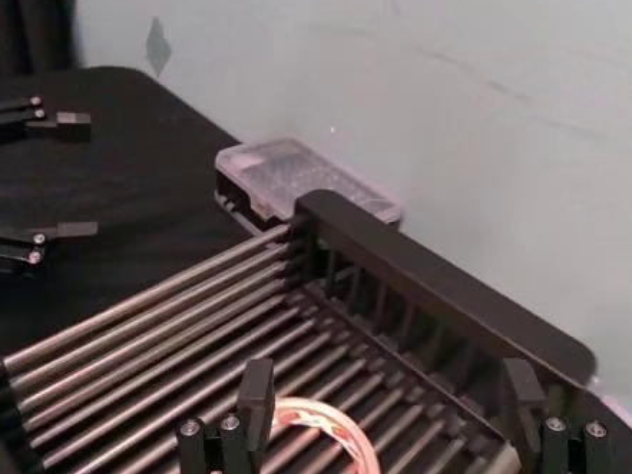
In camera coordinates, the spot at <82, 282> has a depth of 17.4 inches.
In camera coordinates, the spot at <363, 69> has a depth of 18.2 inches.
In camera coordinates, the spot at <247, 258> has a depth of 14.8 inches.
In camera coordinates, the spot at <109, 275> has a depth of 17.7 inches.
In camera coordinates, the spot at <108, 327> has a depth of 12.7 inches.
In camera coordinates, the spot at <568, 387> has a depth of 10.9 inches.
